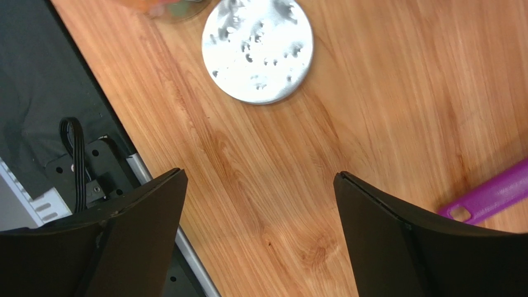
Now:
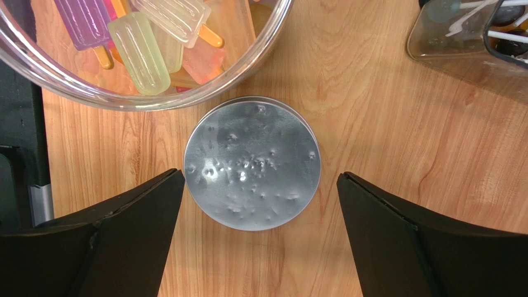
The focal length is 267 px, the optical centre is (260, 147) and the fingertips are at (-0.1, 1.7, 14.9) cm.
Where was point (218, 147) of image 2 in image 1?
[221, 39]
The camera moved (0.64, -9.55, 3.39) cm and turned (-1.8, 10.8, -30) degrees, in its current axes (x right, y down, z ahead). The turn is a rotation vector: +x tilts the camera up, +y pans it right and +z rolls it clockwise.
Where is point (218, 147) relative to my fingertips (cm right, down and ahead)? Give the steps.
Match in image 1: (221, 39)
Lens distortion: small
With the camera's turn undone = (221, 39) rotated by (1.8, -10.8, 30) degrees = (234, 8)
Shift in y = 8 - 147 = -139 px
Pixels from centre = 8 - 147 = -139 px
Depth = (focal length · move down - pixels from centre · move ahead) / shift = (267 · (-9.55) - (-139) · 3.39) / (-139) = (-2549.85 - (-471.21)) / (-139) = -2078.64 / (-139) = 15.0 cm
Right of the camera = (x - centre x) · depth / focal length = (218 - 260) · 15.0 / 267 = -2.4 cm
Down from the camera = (y - centre y) · depth / focal length = (147 - 147) · 15.0 / 267 = 0.0 cm
Offset = (right, down, depth) - fingertips = (-2.4, 0.0, 15.0) - (-0.1, 1.7, 14.9) = (-2.3, -1.7, 0.1) cm
Between the fingers? maybe
